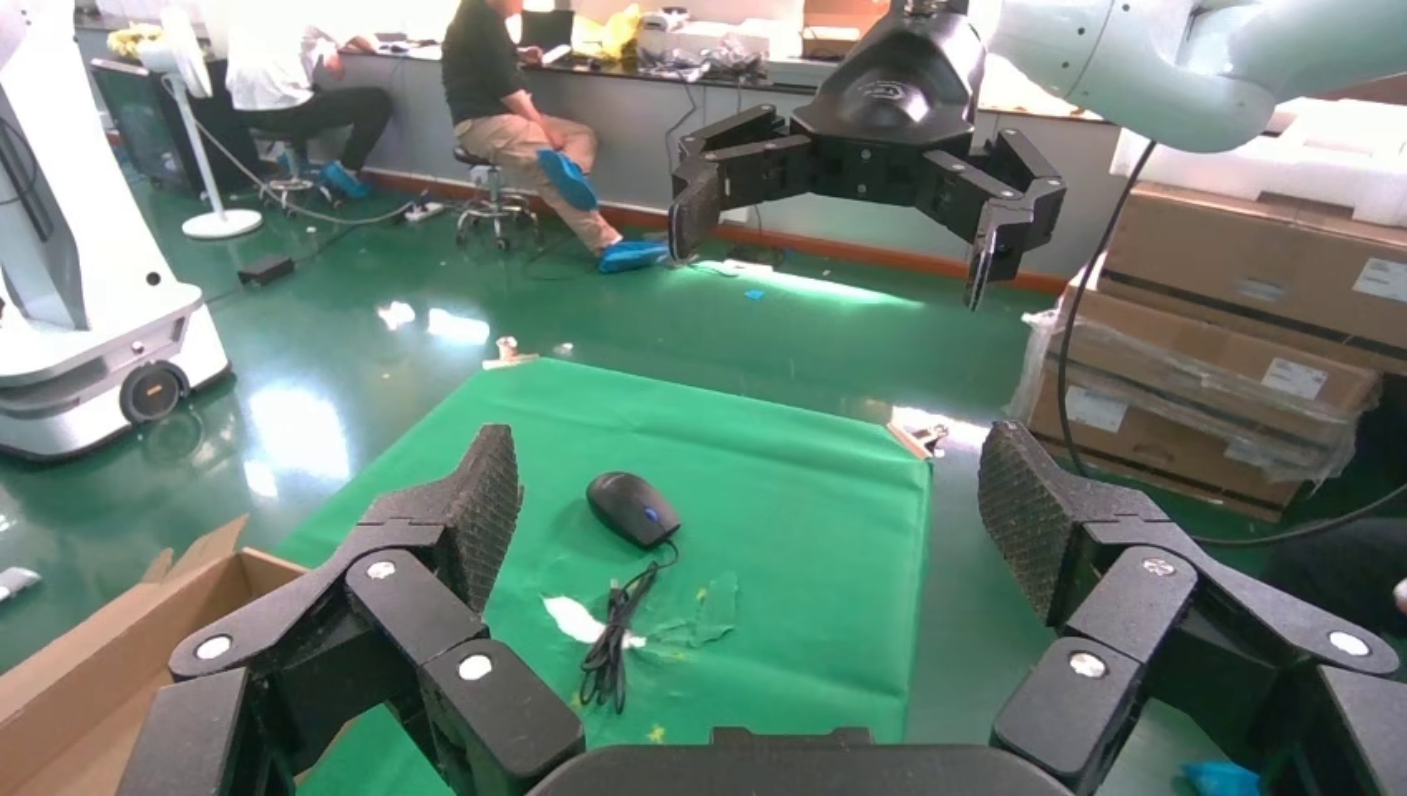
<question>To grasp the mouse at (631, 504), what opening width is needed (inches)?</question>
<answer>Maybe 2.4 inches.</answer>
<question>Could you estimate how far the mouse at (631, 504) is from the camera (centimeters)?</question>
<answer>About 74.2 centimeters from the camera.</answer>
